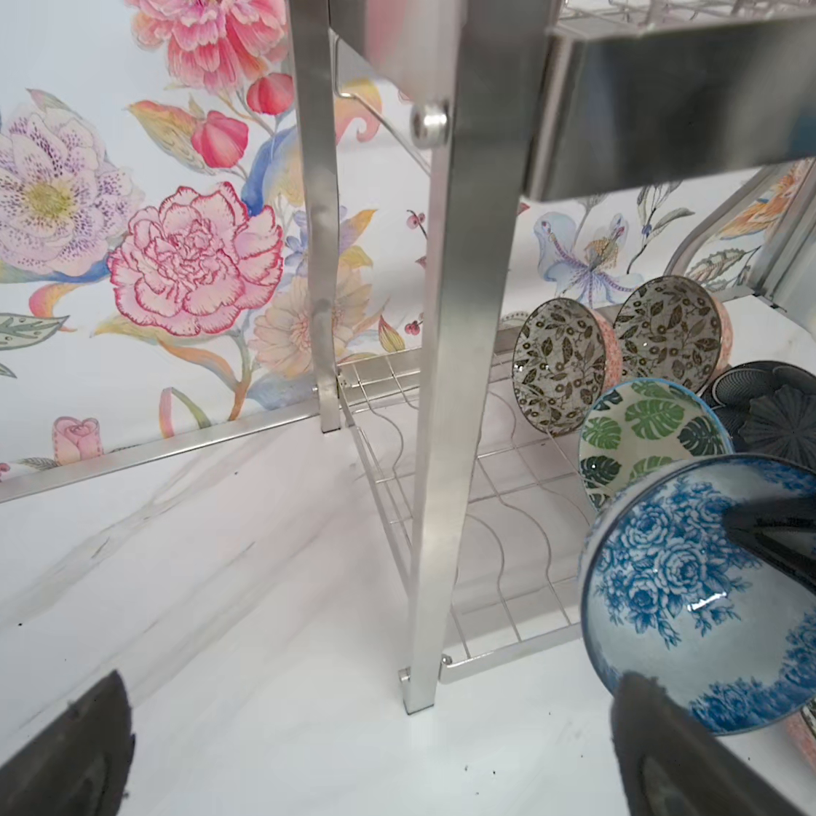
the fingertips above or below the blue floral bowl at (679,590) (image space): below
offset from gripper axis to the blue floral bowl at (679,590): 6 inches right; 3 inches down
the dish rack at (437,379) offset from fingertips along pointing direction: 3 inches
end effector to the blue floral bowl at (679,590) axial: 5 inches
